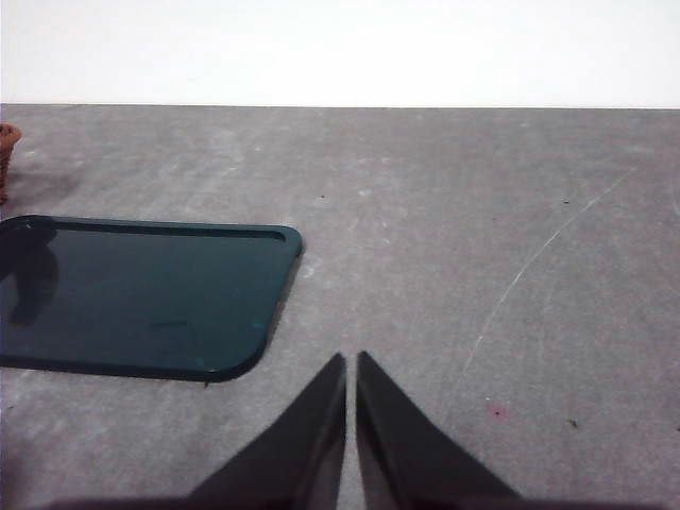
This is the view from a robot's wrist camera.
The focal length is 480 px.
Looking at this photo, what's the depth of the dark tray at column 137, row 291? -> 33.6 centimetres
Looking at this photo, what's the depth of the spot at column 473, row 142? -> 56.6 centimetres
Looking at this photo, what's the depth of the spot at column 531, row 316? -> 30.9 centimetres
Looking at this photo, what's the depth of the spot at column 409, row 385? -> 26.4 centimetres
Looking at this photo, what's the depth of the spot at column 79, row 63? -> 69.8 centimetres
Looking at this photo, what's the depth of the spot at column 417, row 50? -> 63.8 centimetres
